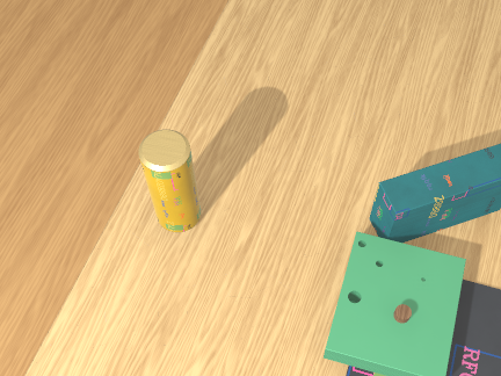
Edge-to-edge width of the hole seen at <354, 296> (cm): 1.4 centimetres
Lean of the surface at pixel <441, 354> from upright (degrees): 90°
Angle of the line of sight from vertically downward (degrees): 33°
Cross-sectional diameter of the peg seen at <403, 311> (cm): 1.7 centimetres
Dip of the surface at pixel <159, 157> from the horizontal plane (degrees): 0°
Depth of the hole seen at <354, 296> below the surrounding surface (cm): 2.7 centimetres
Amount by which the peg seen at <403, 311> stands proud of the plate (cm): 1.0 centimetres
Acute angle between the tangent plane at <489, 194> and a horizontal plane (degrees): 90°
